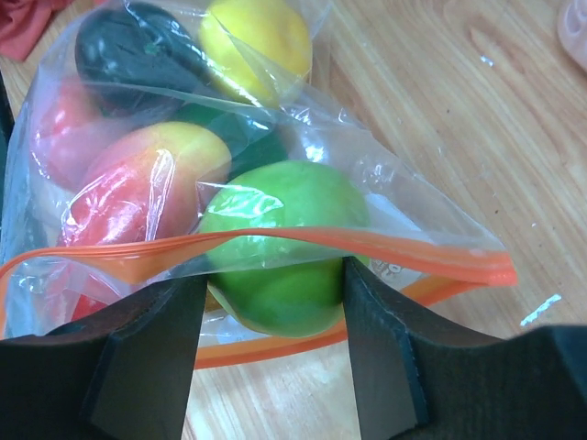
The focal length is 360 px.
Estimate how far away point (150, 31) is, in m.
0.195
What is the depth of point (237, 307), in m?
0.139
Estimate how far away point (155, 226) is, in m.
0.157
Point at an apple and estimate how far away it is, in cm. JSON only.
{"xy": [235, 27], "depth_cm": 19.7}
